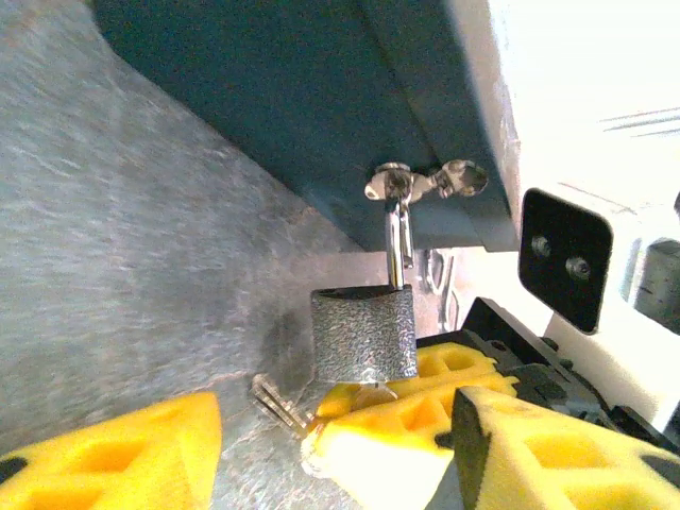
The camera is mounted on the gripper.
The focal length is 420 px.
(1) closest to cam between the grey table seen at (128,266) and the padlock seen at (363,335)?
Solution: The grey table
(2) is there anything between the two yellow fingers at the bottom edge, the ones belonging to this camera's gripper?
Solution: they look open and don't seem to be gripping anything, though another yellow gripper is visible just beyond them.
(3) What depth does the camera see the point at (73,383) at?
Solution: 3.4 inches
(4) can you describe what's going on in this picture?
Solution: a padlock hangs from a metal latch on a dark teal box above a grey surface. yellow gripper fingers poke in along the bottom, and another yellow gripper sits right by the lock. part of a white and black machine shows on the right.
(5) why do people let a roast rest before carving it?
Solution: resting helps the meat hold on to its juices so less runs out when you slice it.
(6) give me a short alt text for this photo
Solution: a padlock on a dark teal box with yellow robot grippers close by.
